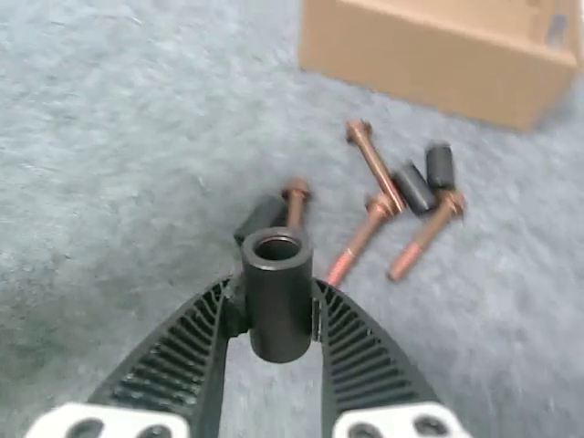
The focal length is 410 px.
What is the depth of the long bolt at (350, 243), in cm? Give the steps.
Actual size ≈ 6.2 cm
Opposite edges: (328, 271), (389, 198)
Size in the image = √((389 − 328)² + (271 − 198)²) = 95 px
Distance = focal length × actual size / size in the image = 410 × 6.2 / 95 = 26.8 cm
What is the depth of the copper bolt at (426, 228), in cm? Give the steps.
Actual size ≈ 6.8 cm
Opposite edges: (390, 267), (460, 192)
Size in the image = √((460 − 390)² + (267 − 192)²) = 103 px
Distance = focal length × actual size / size in the image = 410 × 6.8 / 103 = 27.1 cm
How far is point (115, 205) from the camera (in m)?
0.266
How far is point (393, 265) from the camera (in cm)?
25.4
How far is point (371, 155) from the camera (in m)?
0.286
